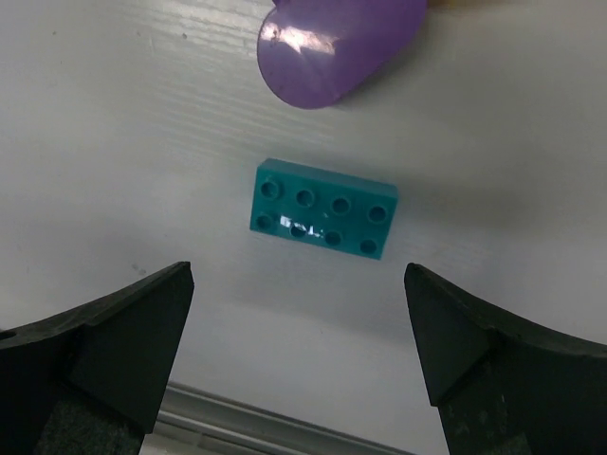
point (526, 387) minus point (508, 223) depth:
-0.11 m.
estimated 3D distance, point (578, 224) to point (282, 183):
0.14 m.
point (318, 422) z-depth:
0.25 m.
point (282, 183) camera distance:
0.17 m.
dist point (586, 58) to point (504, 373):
0.14 m.
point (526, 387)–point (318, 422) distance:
0.21 m.
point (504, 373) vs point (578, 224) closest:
Point (504, 373).
